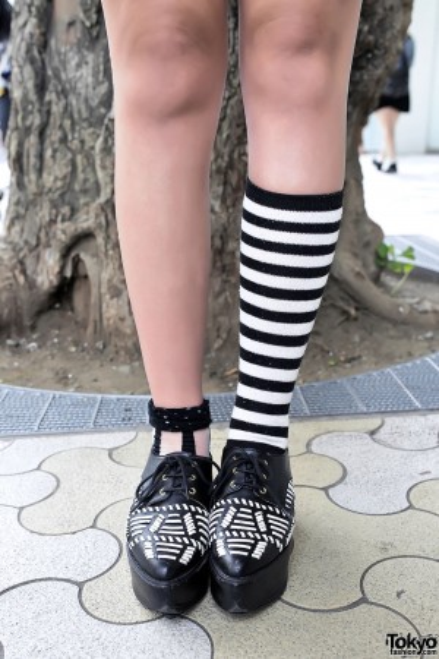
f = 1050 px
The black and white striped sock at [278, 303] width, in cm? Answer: 8.2
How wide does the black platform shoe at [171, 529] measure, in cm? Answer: 8.5
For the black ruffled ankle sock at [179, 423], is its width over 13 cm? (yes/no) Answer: no
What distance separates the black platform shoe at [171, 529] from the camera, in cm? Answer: 110.2
